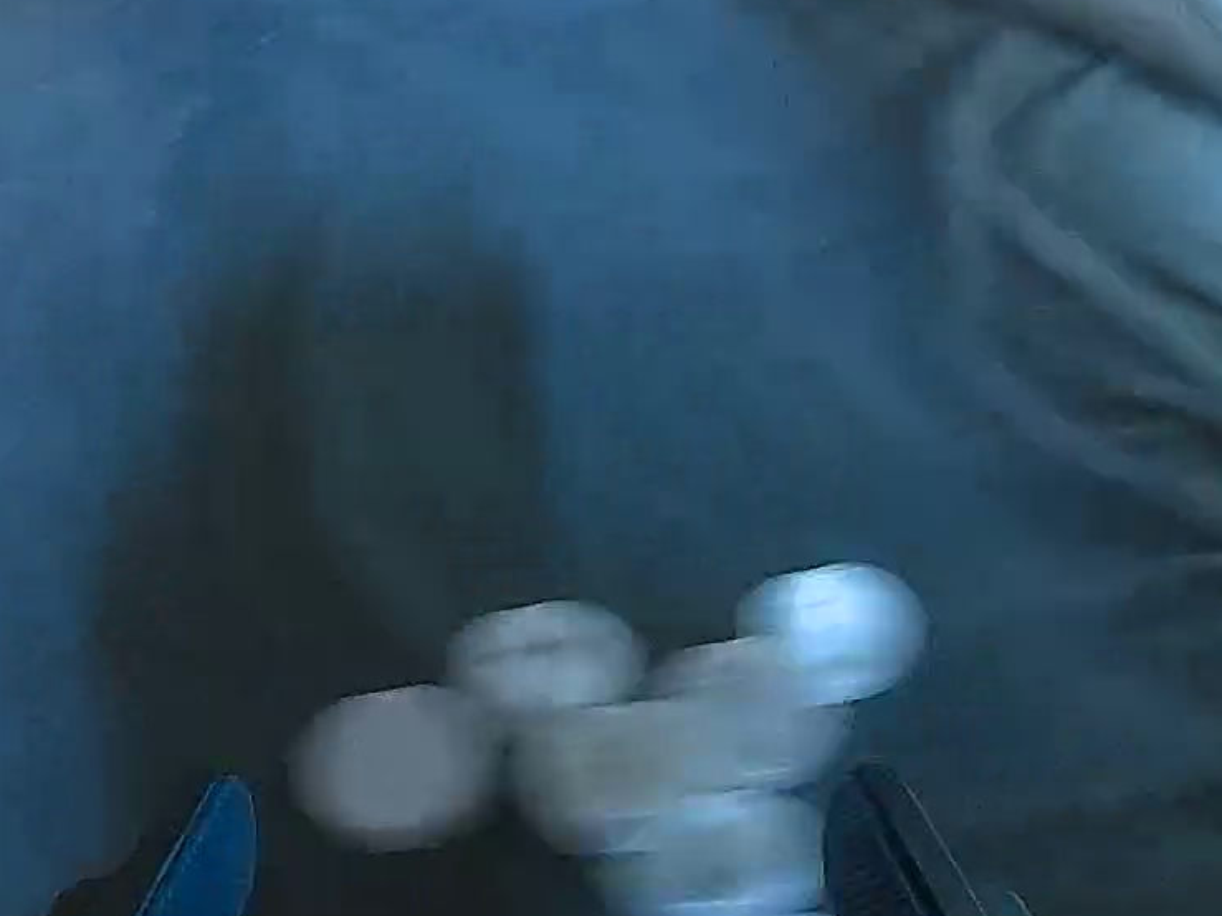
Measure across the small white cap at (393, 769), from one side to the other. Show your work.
Physical size ≈ 3.1 cm
Edges: (380, 693), (408, 848)
Apparent size = √((408 − 380)² + (848 − 693)²) = 158 px
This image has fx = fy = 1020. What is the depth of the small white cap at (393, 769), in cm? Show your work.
Depth = focal length × physical size ÷ apparent size = 1020 × 3.1 ÷ 158 = 20.0 cm
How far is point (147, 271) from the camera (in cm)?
31.3
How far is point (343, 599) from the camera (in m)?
0.232
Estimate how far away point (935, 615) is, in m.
0.229
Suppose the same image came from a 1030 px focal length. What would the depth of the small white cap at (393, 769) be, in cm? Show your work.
Depth = focal length × physical size ÷ apparent size = 1030 × 3.1 ÷ 158 = 20.2 cm
